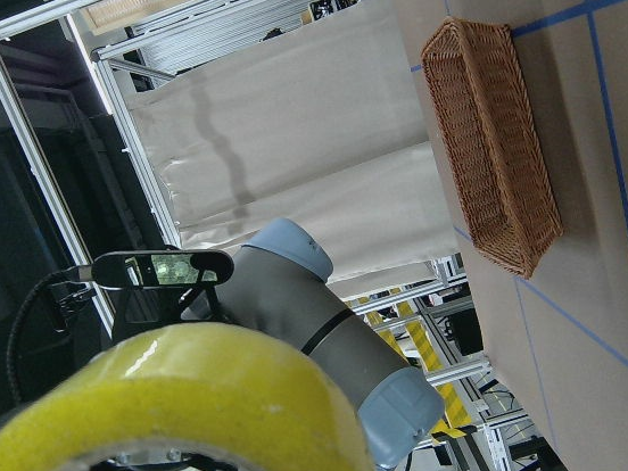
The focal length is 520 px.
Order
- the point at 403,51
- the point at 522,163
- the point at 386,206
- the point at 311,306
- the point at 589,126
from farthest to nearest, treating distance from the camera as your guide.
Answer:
the point at 386,206, the point at 403,51, the point at 522,163, the point at 589,126, the point at 311,306

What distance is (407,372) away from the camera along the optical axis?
439mm

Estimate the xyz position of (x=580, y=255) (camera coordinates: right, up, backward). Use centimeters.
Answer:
(32.8, -2.5, -64.9)

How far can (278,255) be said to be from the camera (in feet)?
1.50

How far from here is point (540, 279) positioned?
2.668 ft

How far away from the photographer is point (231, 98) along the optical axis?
1806mm

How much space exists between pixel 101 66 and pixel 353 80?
33.53 inches

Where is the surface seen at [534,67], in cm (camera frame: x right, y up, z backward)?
(25.5, 19.5, -61.4)

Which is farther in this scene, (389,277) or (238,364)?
(389,277)

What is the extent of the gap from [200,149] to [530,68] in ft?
4.57

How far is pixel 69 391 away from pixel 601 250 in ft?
2.00

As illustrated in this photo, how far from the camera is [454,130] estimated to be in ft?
2.80

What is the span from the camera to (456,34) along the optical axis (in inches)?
25.04

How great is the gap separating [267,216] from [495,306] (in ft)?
3.13

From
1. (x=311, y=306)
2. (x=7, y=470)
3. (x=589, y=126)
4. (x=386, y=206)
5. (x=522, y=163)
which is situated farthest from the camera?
(x=386, y=206)

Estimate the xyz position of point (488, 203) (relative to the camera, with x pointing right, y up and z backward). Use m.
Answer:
(0.285, 0.053, -0.861)

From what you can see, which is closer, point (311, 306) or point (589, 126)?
point (311, 306)

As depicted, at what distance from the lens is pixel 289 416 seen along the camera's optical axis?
111 millimetres

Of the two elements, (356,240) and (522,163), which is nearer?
(522,163)

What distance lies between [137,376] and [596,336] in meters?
0.69

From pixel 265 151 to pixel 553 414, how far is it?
4.064ft

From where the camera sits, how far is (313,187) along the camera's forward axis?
6.084ft

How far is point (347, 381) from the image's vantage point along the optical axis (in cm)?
42.7
